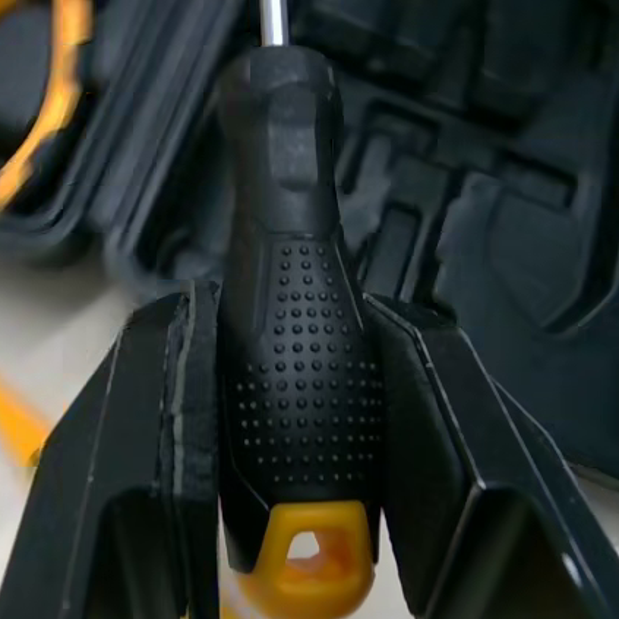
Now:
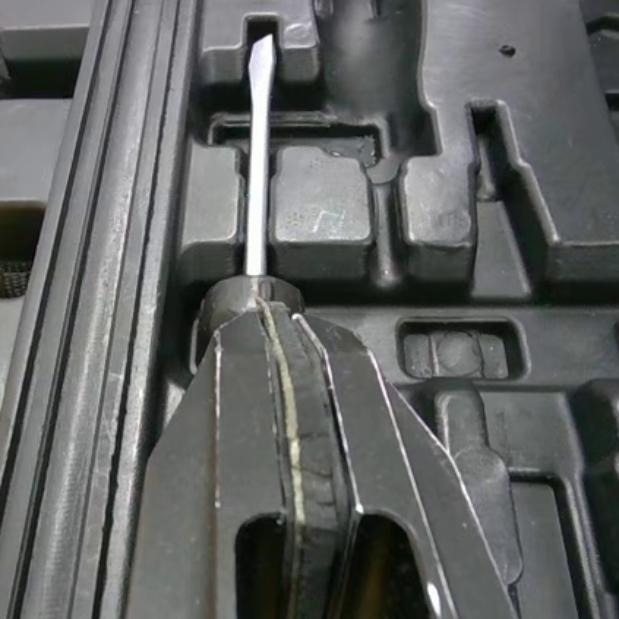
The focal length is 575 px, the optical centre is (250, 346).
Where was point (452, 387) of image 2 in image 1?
[386, 138]
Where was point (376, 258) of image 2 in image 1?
[375, 47]
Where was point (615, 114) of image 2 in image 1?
[585, 9]
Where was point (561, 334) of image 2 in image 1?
[467, 139]
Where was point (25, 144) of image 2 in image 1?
out of view
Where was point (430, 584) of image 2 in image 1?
on the gripper
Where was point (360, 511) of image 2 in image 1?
on the gripper
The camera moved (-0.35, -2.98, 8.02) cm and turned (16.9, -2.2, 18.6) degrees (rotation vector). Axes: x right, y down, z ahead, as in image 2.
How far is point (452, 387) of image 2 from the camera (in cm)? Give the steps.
Same point in image 1: (386, 138)
Lens distortion: small
Corrected for the turn = (386, 138) rotated by (-16.9, 2.2, -18.6) degrees = (356, 279)
Disparity in y = 279 − 387 = -108 px
Pixels from centre = 279 − 346 = -67 px
Depth = (focal length × move down − pixels from centre × move ahead) ÷ disparity = (575 × (-2.98) − (-67) × 8.02) ÷ (-108) = (-1713.5 − (-537.34)) ÷ (-108) = -1176.16 ÷ (-108) = 10.9 cm
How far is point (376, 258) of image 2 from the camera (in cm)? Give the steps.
Same point in image 1: (375, 47)
Lens distortion: small
Corrected for the turn = (375, 47) rotated by (-16.9, 2.2, -18.6) degrees = (317, 211)
Disparity in x = 317 − 376 = -59 px
Pixels from centre = 317 − 250 = 67 px
Depth = (focal length × move right − pixels from centre × move ahead) ÷ disparity = (575 × (-0.35) − 67 × 8.02) ÷ (-59) = (-201.25 − 537.34) ÷ (-59) = -738.59 ÷ (-59) = 12.5 cm
